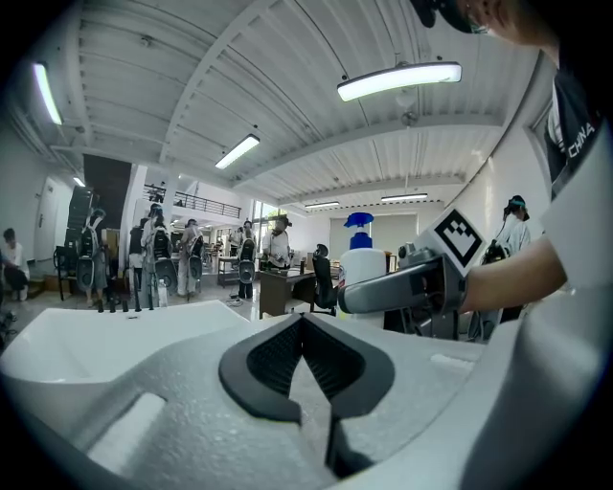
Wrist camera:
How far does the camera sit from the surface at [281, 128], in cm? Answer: 181.8 cm.
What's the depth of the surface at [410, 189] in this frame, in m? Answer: 3.307 m.
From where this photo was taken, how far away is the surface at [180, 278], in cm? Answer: 227.2 cm.
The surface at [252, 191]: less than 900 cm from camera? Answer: Yes.
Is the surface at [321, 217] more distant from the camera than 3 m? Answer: Yes.
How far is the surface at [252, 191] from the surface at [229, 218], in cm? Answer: 268.7 cm.
